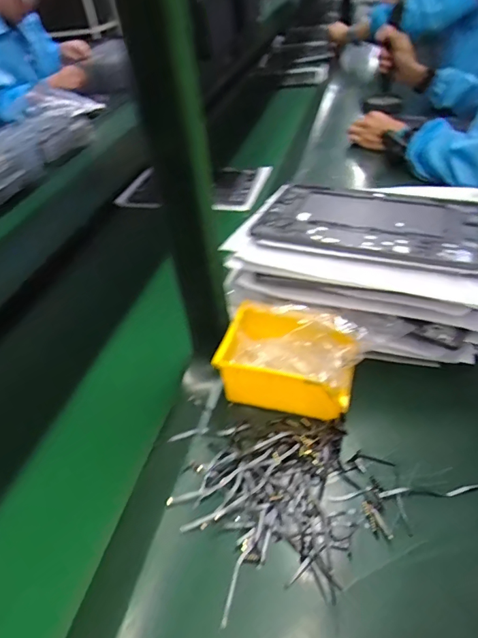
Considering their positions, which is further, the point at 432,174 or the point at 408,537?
the point at 432,174

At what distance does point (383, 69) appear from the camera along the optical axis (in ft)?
3.741

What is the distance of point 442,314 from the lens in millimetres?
475

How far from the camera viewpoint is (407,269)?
0.483 metres

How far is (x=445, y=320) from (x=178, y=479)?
0.325 metres

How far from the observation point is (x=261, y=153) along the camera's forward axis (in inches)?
42.08

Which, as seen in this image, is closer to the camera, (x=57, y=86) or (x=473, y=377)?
(x=473, y=377)

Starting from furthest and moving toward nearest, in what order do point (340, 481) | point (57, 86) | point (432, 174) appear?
point (57, 86), point (432, 174), point (340, 481)

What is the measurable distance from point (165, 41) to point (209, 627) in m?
0.447

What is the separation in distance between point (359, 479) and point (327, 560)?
8.6cm

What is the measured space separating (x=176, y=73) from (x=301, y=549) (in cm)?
40.4

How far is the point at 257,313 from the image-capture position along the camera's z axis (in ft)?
1.649

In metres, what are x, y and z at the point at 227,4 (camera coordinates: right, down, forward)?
(-0.033, -0.896, 1.315)

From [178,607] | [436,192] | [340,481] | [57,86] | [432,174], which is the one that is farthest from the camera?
[57,86]

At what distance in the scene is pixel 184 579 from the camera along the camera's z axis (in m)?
0.364

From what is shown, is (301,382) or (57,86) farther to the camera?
(57,86)

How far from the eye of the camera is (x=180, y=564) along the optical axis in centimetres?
37.5

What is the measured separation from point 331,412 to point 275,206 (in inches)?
11.22

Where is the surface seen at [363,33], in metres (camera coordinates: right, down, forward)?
(0.399, -0.913, 1.480)

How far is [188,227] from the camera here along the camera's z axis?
44.6 cm

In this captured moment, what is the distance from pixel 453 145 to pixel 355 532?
28.22 inches

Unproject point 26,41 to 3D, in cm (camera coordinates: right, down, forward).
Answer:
(-77.6, -100.9, 166.4)

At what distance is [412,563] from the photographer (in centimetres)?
37.2
